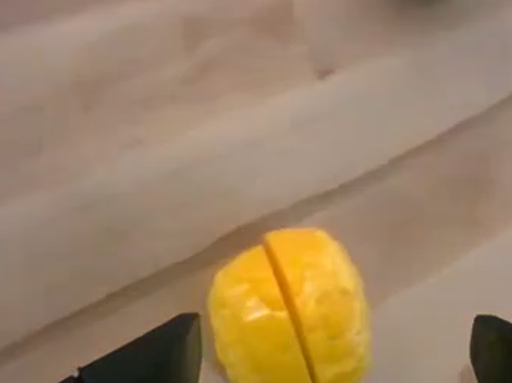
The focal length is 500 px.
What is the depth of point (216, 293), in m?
0.143
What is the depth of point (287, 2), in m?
0.178
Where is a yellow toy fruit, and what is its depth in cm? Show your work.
Position in the image: (287, 307)
Edge pixels: (219, 360), (368, 333)
Apparent size = sqrt((368 - 219)^2 + (360 - 333)^2) = 151 px
Actual size: about 4.5 cm
Depth = focal length * actual size / apparent size = 500 * 4.5 / 151 = 14.9 cm
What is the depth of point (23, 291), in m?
0.148
